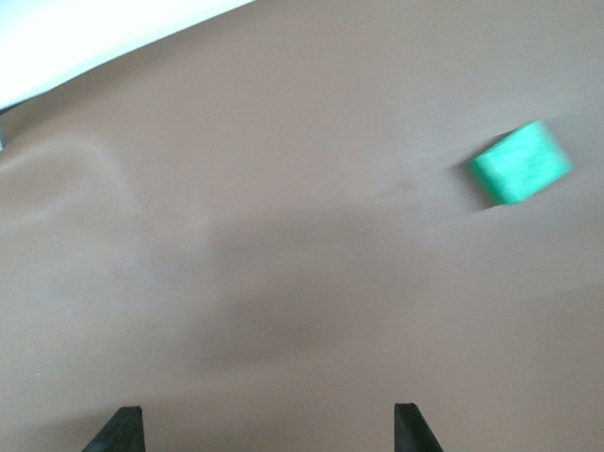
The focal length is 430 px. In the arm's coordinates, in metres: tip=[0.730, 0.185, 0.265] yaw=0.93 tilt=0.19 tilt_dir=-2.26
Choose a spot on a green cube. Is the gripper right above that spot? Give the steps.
Green cube: pixel (528, 160)
Where the gripper would land: (336, 286)
Error right in the image ≈ 0.160 m
Error up in the image ≈ 0.114 m
Image right, in the arm's axes = (cos(yaw), sin(yaw)) = (cos(0.93), sin(0.93)) = (0.598, 0.802)
Image up, in the arm's axes = (-sin(yaw), cos(yaw)) = (-0.802, 0.598)
Move = error right · image right + error up · image up = 0.160 · (0.598, 0.802) + 0.114 · (-0.802, 0.598) = (0.004, 0.196) m
Target = tip + move = (0.730, 0.185) + (0.004, 0.196) = (0.734, 0.381) m
Length of the move = √(0.004² + 0.196²) = 0.196 m
Lined up (within 0.02 m)? 0.196 ≥ 0.02, so no
